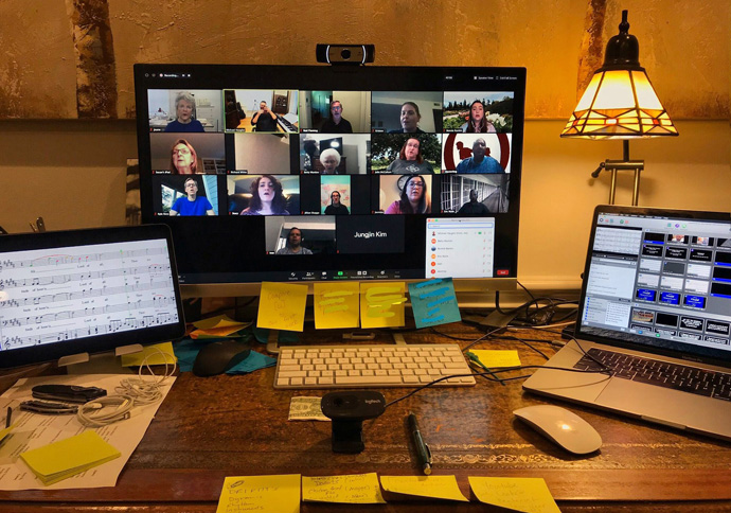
The estimate for the length of the large computer monitor near x=332, y=173 is 533 mm.
From the camera's viewpoint, the closer of the computer keyboard near x=372, y=367 and the yellow sticky note near x=69, y=457 is the yellow sticky note.
A ruler laid along the yellow sticky note near x=69, y=457 would read about 89 mm.
In this photo, of the large computer monitor near x=332, y=173 and the white computer mouse near x=562, y=427, the more distant one is the large computer monitor.
